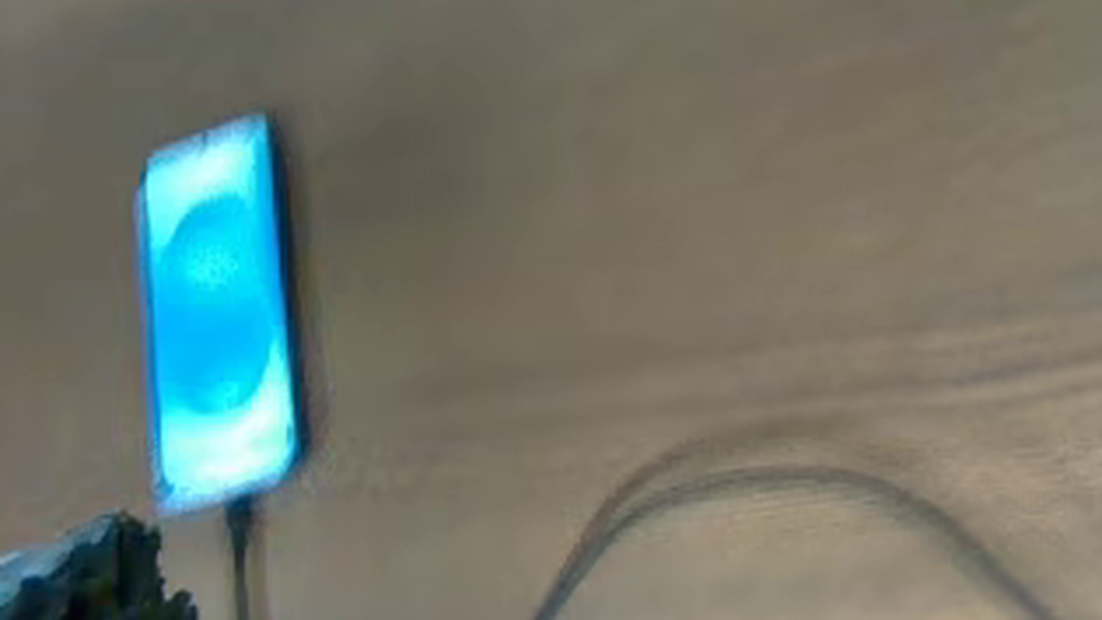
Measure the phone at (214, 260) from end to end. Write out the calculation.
Actual span ≈ 16.1 cm
Edges: (205, 134), (231, 493)
Apparent span = √((231 − 205)² + (493 − 134)²) = 360 px
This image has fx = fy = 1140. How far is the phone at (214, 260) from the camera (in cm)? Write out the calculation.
Distance = focal length × actual span ÷ apparent span = 1140 × 16.1 ÷ 360 = 51.0 cm
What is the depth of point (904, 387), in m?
0.404
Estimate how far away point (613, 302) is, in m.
0.447
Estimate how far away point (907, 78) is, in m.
0.430
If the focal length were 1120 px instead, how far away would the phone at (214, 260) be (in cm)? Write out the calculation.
Distance = focal length × actual span ÷ apparent span = 1120 × 16.1 ÷ 360 = 50.1 cm
